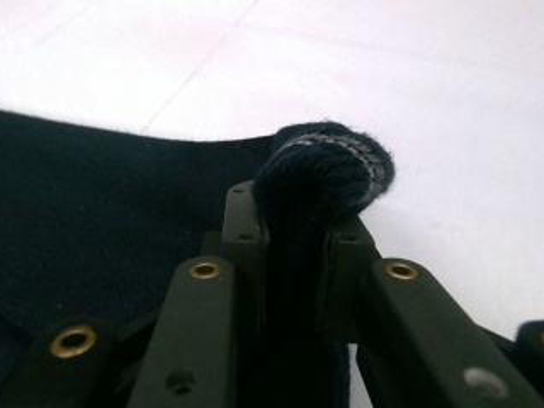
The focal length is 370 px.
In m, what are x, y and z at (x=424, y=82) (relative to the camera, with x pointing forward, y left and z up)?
(0.213, -0.086, 0.069)

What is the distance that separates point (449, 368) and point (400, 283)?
20mm

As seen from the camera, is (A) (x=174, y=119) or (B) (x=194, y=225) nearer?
(B) (x=194, y=225)

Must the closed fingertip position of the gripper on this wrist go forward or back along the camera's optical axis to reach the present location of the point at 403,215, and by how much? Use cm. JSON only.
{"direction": "forward", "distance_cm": 4.2}

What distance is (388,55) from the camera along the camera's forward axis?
0.230 meters

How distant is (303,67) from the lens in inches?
8.69

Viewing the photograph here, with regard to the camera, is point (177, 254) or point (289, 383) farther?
point (177, 254)

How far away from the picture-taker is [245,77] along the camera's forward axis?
0.697 feet

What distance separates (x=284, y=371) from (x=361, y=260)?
38 mm

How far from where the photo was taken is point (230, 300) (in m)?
0.064

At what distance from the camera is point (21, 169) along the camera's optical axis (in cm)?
16.5

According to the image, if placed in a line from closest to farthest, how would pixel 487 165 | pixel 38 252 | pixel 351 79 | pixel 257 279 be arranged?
pixel 257 279 < pixel 38 252 < pixel 487 165 < pixel 351 79

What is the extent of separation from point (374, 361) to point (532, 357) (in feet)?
0.083

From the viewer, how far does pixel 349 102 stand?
0.201m

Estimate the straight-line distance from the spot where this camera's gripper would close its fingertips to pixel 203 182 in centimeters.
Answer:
5.5

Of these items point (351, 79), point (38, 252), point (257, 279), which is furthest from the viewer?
point (351, 79)

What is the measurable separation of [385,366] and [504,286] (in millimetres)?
93

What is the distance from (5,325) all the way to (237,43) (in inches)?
7.83

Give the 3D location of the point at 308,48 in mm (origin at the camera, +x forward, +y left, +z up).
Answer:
(234, -23, 98)

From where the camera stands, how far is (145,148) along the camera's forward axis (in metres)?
0.168

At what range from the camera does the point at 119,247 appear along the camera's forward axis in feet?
0.449

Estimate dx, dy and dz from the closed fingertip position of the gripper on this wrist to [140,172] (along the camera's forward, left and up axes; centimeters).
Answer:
(4.7, 6.1, 2.0)

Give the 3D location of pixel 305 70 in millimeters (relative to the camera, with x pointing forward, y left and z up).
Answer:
(219, -19, 79)

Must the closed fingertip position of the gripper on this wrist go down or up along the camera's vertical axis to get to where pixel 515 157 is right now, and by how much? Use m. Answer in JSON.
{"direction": "up", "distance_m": 0.028}

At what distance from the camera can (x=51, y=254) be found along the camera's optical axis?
5.25 inches

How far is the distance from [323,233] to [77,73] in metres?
0.191
